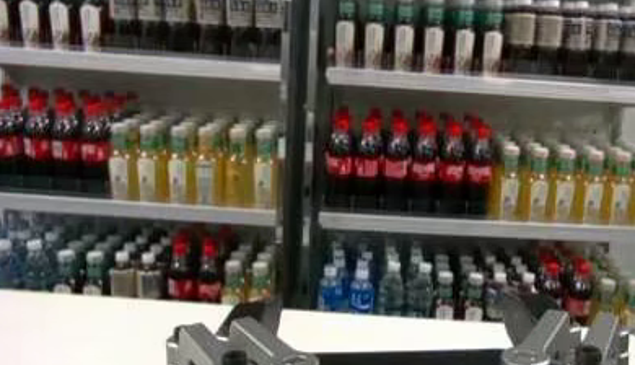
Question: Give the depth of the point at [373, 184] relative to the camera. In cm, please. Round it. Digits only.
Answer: 137

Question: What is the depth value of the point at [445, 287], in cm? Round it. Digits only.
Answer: 136

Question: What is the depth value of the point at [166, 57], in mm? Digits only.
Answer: 1351

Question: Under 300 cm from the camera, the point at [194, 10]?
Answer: yes

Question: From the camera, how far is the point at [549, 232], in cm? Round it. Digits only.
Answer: 130

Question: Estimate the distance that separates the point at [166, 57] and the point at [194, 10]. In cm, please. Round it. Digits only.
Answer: 14

